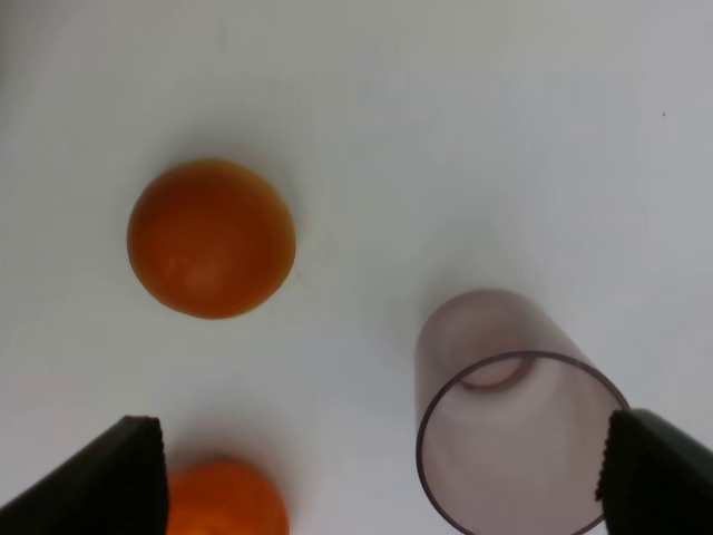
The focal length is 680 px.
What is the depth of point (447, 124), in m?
0.287
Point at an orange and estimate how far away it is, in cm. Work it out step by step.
Location: (212, 240)
Endpoints: (146, 287), (276, 190)
Size in pixels = sqrt((276 - 146)^2 + (287 - 190)^2) = 162 px
Actual size: about 6.6 cm
Depth = focal length * actual size / size in pixels = 680 * 6.6 / 162 = 27.7 cm
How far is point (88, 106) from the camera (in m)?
0.293
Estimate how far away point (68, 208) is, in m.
0.304
